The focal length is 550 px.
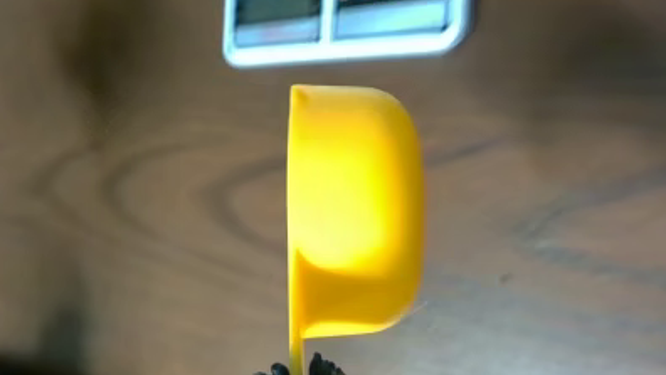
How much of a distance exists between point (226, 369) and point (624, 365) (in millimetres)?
217

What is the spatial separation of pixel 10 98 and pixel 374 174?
51.0 cm

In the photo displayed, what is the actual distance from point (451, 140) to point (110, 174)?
265 millimetres

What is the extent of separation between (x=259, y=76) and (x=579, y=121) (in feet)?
0.616

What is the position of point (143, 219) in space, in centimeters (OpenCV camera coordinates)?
(-13.8, 2.3, 38.6)

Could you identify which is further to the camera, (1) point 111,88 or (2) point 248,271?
(1) point 111,88

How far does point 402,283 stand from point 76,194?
15.62 inches

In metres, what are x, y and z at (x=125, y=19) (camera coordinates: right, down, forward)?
(-0.164, -0.132, 0.425)

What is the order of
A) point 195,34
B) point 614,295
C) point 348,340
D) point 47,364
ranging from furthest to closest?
1. point 47,364
2. point 195,34
3. point 348,340
4. point 614,295

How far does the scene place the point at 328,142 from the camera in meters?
0.101

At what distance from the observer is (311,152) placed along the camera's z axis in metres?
0.099

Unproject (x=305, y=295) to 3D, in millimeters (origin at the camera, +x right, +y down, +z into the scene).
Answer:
(-5, 19, 94)

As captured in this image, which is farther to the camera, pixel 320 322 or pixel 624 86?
pixel 624 86

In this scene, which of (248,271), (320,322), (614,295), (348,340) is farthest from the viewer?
(248,271)

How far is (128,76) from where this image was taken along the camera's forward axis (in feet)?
1.358

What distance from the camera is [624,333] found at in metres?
0.236

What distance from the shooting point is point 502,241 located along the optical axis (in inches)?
10.44

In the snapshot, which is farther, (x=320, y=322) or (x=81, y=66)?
(x=81, y=66)

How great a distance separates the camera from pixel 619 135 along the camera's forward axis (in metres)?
0.248

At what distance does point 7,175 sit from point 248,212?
28.8cm

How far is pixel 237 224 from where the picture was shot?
343mm

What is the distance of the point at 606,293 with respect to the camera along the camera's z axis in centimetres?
24.1

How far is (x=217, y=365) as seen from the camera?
336 mm
